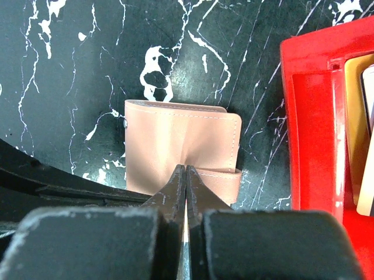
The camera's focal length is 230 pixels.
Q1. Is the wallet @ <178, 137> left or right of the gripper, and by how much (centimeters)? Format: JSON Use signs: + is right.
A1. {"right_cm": -0.5}

